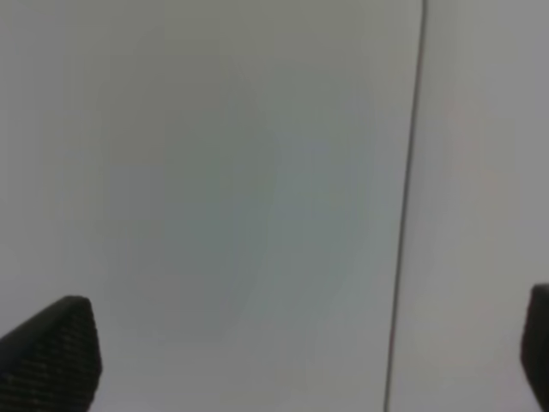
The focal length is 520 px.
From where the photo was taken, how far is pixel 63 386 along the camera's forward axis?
106 millimetres

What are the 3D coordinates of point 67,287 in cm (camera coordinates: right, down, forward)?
(-13.3, 4.9, 33.0)

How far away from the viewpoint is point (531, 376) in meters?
0.120

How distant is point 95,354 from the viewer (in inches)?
4.79

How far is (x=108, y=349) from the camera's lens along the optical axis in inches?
13.79

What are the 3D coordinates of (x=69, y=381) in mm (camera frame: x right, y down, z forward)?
(-43, 35, 108)

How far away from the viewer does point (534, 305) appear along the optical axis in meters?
0.118

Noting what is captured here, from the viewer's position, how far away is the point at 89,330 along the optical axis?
11.8 centimetres

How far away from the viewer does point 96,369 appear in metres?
0.122

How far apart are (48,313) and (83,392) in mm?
20

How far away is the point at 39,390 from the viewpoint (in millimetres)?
97

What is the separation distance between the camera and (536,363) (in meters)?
0.118

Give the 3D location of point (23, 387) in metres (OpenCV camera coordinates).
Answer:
(-0.045, 0.031, 0.092)
